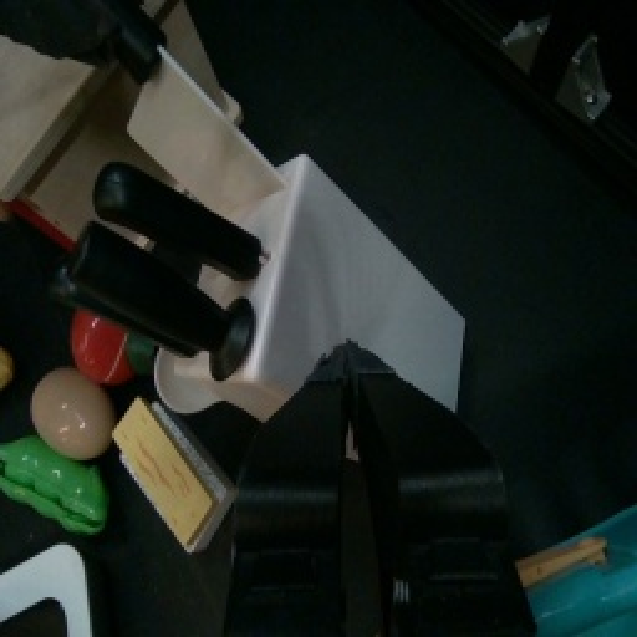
> What depth would a depth sensor at the camera report for the spot at (493, 23)?
A: 0.295 m
B: 0.204 m
A
> Need to know if the spot at (192, 449) is further from the camera than the spot at (429, 140).
A: Yes
B: No
B
> What is the depth value of the spot at (252, 546)?
A: 0.152 m
B: 0.034 m
C: 0.324 m
D: 0.072 m
D
> What depth does the camera see the spot at (48, 153) at?
A: 0.379 m
B: 0.224 m
B
> Work out how far the spot at (429, 140) is from the spot at (493, 23).
A: 0.081 m
B: 0.116 m
C: 0.235 m
D: 0.165 m
A
